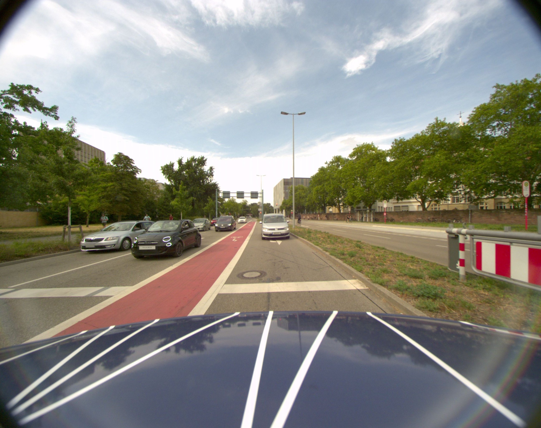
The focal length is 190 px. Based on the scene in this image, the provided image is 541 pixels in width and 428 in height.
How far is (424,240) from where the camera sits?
1164 cm

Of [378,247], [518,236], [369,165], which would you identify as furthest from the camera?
[369,165]

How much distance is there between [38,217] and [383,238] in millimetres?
41988

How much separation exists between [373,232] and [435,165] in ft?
71.8

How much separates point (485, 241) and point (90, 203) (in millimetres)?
35570

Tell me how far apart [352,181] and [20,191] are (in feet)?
145

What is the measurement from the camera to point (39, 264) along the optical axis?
7314 mm

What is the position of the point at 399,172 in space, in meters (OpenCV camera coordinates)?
(23.15, -7.80, 34.33)

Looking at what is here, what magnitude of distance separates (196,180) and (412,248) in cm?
5089

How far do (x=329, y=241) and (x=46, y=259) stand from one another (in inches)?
487

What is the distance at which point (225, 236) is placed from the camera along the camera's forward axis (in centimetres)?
1643

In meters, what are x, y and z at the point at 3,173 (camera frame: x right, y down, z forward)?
(-15.55, -2.49, 11.03)

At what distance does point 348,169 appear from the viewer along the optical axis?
4441 cm

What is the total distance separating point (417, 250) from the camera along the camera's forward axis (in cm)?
764

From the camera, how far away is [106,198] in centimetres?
3303

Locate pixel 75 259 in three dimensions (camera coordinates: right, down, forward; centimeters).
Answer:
(-850, 185, 822)

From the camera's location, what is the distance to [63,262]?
763 cm

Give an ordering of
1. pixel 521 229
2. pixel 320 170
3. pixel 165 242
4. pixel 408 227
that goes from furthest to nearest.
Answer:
pixel 320 170 → pixel 408 227 → pixel 521 229 → pixel 165 242

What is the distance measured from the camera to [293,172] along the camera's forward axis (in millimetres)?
19879

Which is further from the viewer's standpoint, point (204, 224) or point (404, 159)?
point (404, 159)

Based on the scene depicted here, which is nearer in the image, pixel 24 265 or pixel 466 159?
pixel 24 265

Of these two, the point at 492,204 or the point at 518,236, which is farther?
the point at 492,204

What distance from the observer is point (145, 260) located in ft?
25.1
